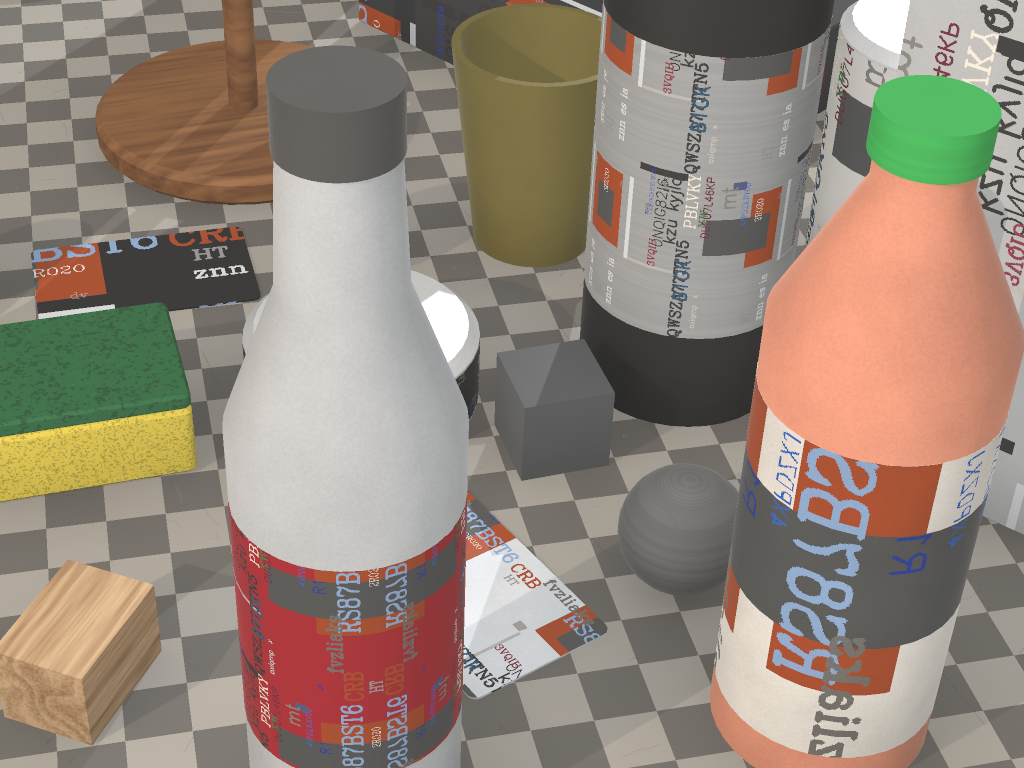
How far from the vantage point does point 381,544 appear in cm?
43.3

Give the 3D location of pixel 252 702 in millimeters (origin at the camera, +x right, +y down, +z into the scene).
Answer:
(-69, 85, 485)

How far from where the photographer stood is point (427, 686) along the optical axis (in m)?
0.47

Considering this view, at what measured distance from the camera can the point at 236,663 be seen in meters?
0.57

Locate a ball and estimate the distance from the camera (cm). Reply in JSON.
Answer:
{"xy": [679, 528], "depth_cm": 57.1}

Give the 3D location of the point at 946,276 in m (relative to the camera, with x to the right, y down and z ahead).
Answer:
(0.105, -0.026, 0.441)

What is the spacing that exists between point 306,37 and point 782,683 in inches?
19.53

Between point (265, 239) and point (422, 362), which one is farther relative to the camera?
point (265, 239)

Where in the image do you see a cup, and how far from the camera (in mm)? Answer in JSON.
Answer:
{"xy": [528, 128], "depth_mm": 699}

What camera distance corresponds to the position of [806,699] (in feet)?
1.69

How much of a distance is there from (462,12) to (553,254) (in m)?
0.17

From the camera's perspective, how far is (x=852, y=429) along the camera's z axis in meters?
0.46

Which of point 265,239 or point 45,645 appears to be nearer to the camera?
point 45,645

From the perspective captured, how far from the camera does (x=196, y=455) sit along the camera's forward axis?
0.65 metres

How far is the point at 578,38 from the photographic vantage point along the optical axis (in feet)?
2.43

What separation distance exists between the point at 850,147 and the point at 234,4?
0.27 meters

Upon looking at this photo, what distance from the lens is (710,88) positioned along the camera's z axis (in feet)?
1.92

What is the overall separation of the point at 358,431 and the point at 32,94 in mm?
491
